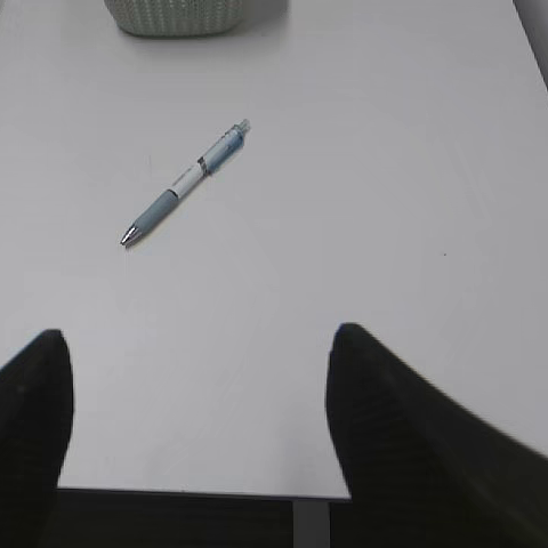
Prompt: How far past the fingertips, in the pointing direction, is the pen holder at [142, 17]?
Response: ~0.420 m

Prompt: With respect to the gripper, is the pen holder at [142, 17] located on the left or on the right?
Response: Left

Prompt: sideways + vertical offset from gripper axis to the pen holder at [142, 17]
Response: 0.044 m to the left, 0.057 m up

